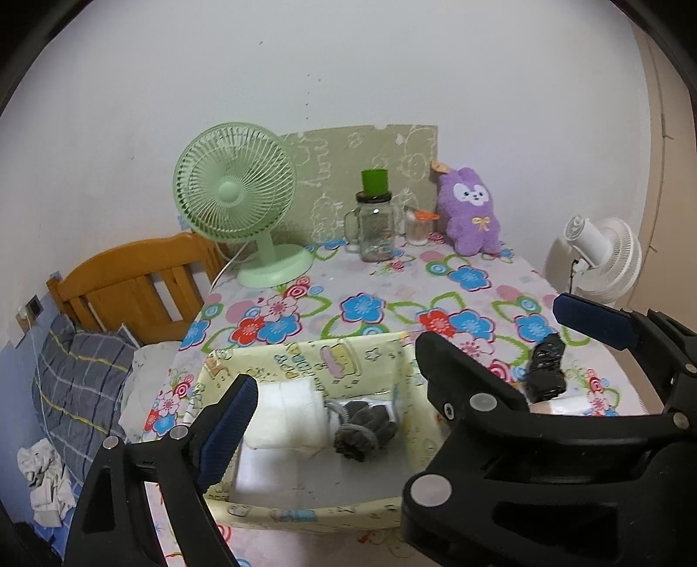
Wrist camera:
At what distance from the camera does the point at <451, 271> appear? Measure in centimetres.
49.9 cm from the camera.
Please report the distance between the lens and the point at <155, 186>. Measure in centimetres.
51.6 cm or so.
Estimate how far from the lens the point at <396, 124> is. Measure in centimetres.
Roughly 50.9 cm.
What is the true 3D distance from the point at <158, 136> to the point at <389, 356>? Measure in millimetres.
Approximately 731 mm.
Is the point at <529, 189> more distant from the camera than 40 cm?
Yes
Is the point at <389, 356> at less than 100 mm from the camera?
No
